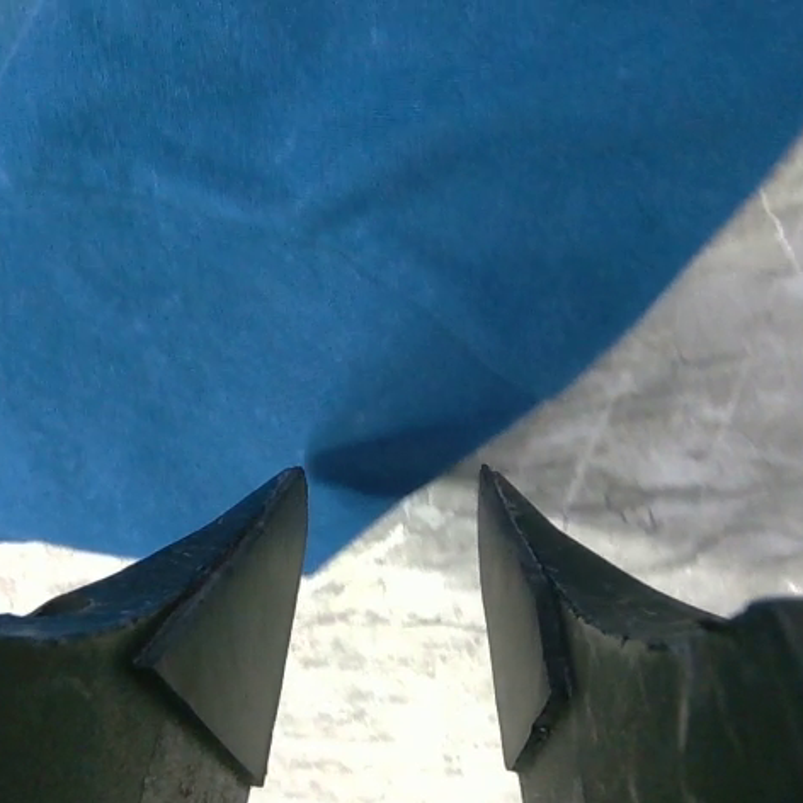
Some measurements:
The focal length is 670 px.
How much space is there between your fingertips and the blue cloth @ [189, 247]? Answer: It measures 6.5 centimeters.
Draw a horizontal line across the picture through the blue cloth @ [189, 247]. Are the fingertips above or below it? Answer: The fingertips appear below the blue cloth @ [189, 247] in the picture.
